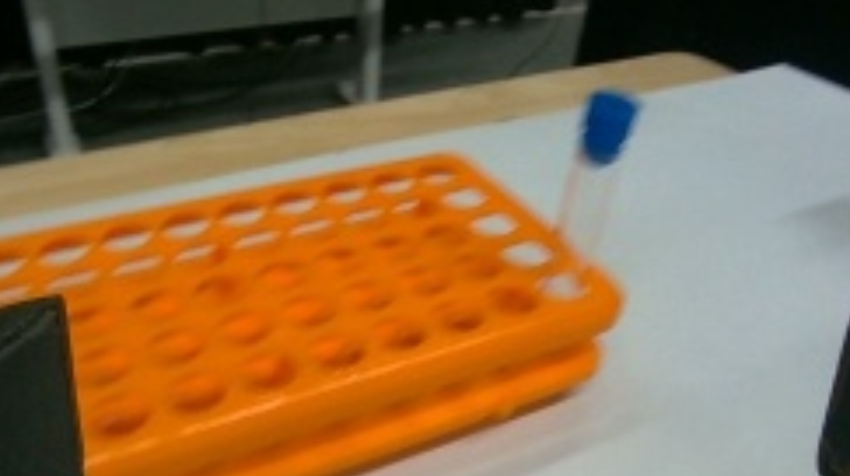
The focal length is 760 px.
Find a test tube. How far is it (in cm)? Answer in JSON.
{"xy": [610, 110], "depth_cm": 23.1}
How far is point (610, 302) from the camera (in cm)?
27.1
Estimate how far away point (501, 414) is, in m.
0.271
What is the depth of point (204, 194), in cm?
40.4
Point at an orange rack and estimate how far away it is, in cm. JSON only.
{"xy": [323, 320], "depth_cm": 26.0}
